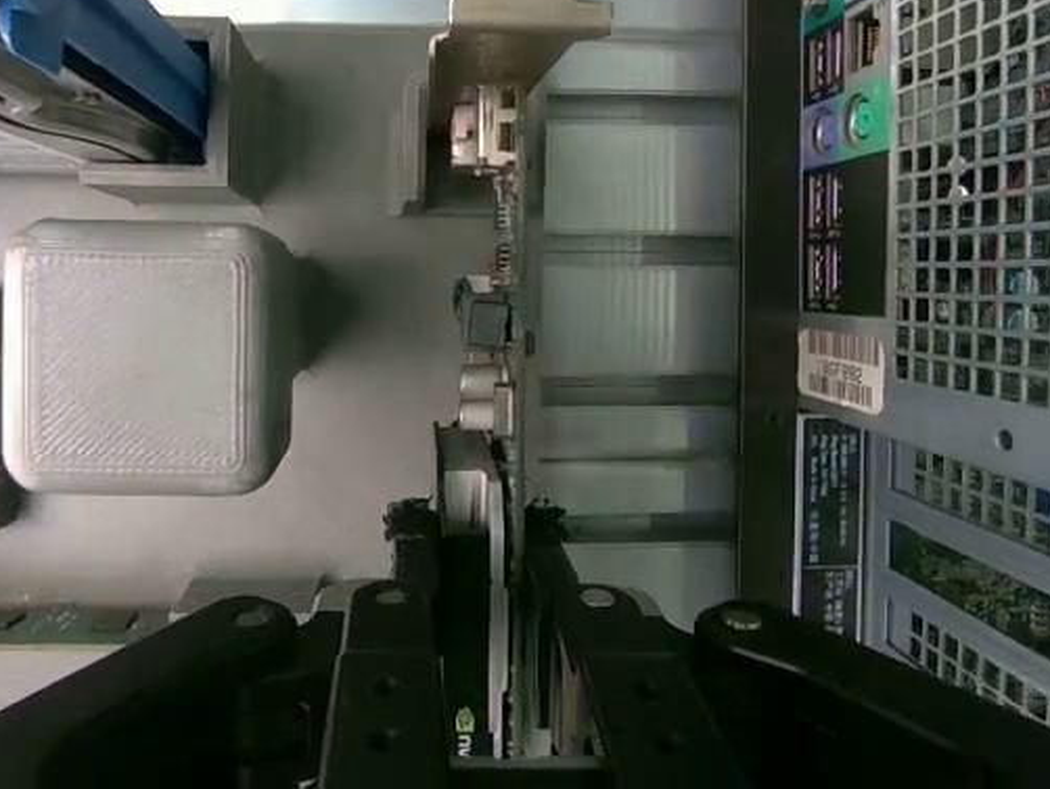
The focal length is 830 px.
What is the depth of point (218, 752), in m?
0.10
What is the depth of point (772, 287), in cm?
21.6
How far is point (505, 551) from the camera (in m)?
0.14
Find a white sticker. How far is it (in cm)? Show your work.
Pixel: (841, 371)
Endpoints: (840, 405), (843, 334)
Span in pixels = √((843 - 840)² + (405 - 334)²) = 71 px
Actual span ≈ 1.7 cm
Depth = focal length · actual span / span in pixels = 830 · 1.7 / 71 = 19.9 cm
